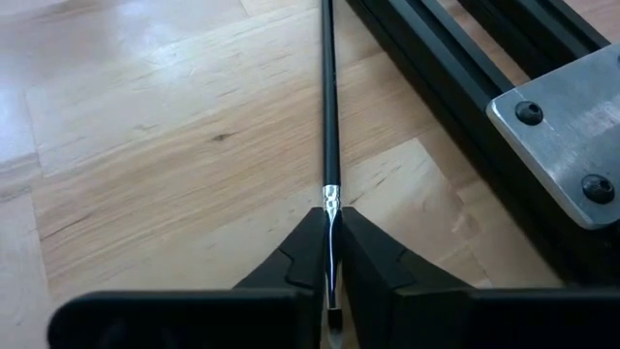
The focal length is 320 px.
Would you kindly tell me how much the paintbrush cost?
I can't tell its price from the photo.
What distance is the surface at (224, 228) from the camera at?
4.5 inches
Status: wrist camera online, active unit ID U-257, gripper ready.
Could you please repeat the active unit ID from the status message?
U-257
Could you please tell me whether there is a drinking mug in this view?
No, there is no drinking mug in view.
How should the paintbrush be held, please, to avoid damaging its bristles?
Gently, by its handle
